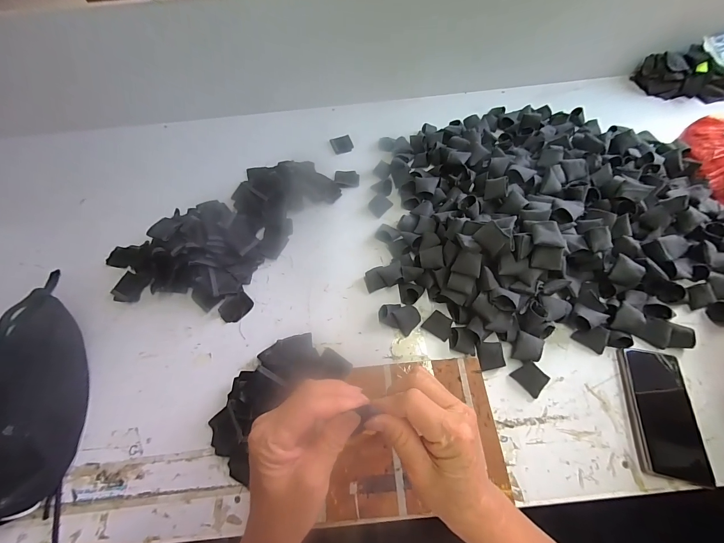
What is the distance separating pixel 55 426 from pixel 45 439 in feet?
0.07

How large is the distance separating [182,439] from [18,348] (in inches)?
11.56

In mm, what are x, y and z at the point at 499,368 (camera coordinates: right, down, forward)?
(204, 143, 460)

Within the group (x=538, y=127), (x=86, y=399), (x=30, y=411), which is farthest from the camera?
(x=538, y=127)

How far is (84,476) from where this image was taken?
1.372ft

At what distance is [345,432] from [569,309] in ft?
1.38

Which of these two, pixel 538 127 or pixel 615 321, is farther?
pixel 538 127

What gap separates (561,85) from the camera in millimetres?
773

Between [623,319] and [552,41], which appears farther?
[552,41]

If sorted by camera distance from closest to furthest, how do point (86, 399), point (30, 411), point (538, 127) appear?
point (30, 411), point (86, 399), point (538, 127)

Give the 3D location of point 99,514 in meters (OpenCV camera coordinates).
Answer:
(-0.335, 0.311, 0.398)

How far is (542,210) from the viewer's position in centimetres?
49.6

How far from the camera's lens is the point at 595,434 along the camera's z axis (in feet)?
1.35

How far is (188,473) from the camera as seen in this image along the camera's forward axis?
41.7 centimetres

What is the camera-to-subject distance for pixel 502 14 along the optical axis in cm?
71.3

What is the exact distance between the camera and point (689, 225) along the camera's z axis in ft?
1.70

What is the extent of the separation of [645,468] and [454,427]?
0.37 meters

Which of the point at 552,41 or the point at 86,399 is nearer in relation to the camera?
the point at 86,399

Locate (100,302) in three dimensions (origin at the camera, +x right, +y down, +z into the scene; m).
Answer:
(-0.465, 0.054, 0.552)

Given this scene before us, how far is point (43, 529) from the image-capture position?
1.308ft

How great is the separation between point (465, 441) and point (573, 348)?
0.37m

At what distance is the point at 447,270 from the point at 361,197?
254 mm

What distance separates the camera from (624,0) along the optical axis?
0.64 metres
